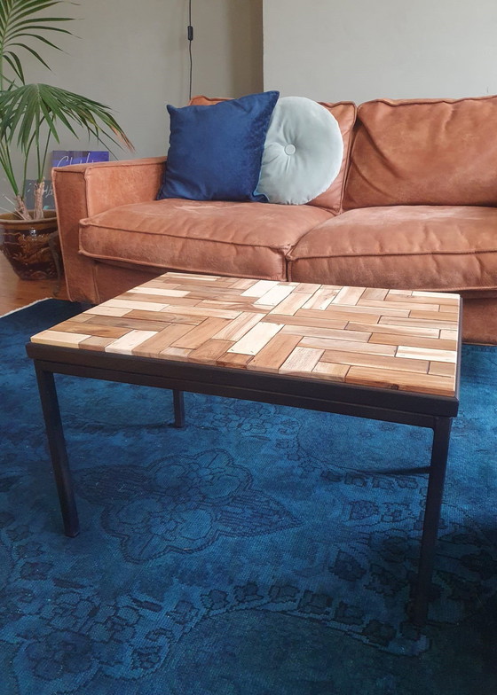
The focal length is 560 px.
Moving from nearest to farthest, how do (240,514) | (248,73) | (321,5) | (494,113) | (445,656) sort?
(445,656) → (240,514) → (494,113) → (321,5) → (248,73)

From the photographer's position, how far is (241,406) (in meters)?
1.59

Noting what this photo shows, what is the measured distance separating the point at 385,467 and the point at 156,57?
2.82 meters

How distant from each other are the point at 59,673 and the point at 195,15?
315cm

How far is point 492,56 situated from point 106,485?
2218mm

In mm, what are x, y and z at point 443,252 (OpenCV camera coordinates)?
(525, -257, 1521)

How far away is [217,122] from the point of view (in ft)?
7.10

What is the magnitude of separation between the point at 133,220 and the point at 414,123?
1110 millimetres

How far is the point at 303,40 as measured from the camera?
251 centimetres

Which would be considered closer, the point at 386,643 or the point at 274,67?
the point at 386,643

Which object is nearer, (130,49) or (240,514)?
(240,514)

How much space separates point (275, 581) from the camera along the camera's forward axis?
38.2 inches

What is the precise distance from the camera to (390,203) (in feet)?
7.03

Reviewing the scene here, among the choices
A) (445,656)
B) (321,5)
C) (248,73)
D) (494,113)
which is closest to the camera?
(445,656)

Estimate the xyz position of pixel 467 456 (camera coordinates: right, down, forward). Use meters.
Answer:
(0.51, 0.26, 1.32)

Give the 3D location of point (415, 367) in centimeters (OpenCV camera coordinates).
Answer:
(24, 3, 81)

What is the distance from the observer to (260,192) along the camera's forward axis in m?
2.21

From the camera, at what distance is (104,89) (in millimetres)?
3416

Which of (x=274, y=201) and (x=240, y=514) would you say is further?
(x=274, y=201)

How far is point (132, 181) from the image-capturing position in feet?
7.16

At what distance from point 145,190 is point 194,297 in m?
1.22

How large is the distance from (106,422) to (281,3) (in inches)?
81.3

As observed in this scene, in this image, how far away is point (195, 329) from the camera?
996 millimetres
